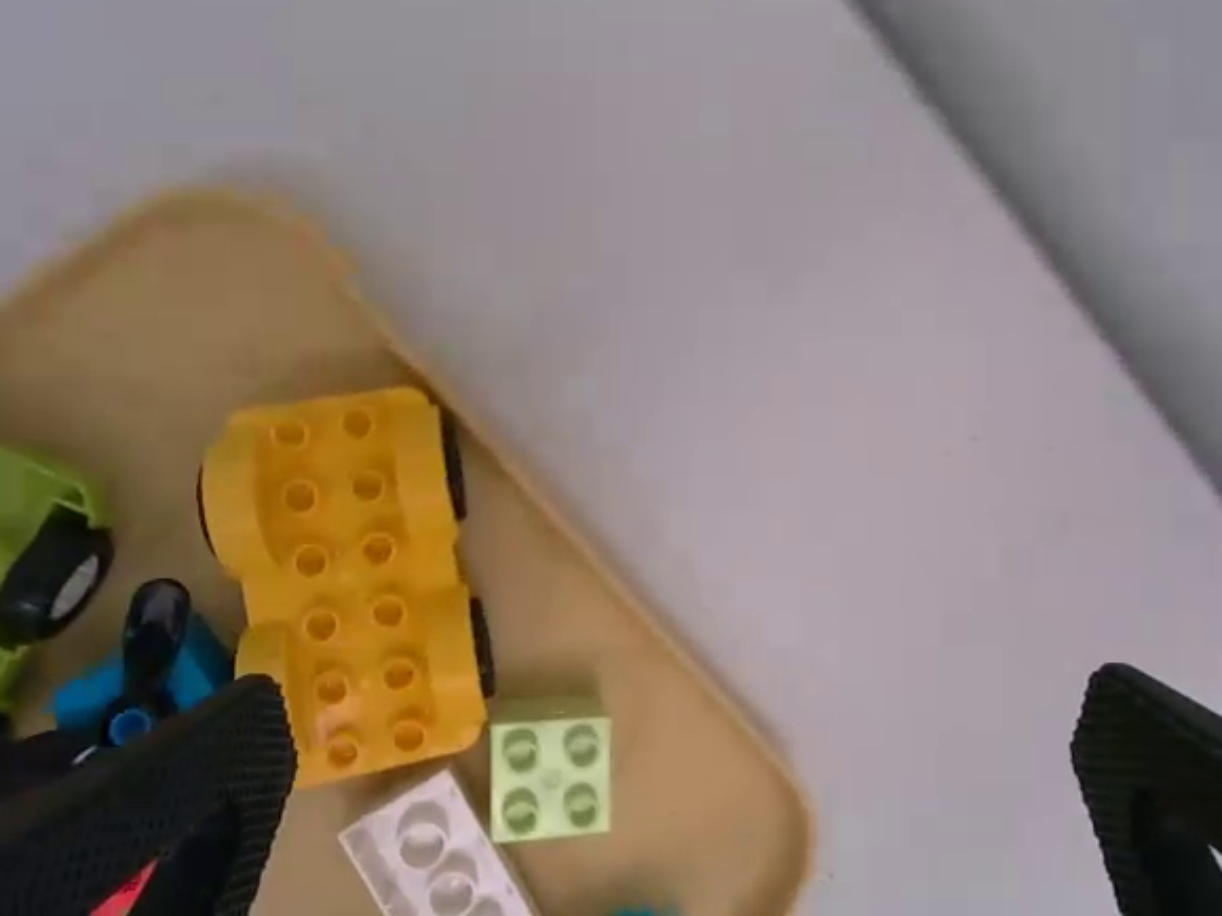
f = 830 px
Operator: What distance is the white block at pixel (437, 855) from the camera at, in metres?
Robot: 0.222 m
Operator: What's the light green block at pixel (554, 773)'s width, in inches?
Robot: 1.3 in
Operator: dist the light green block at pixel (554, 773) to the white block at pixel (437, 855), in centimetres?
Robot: 3.8 cm
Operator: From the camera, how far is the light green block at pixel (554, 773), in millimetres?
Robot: 224 mm
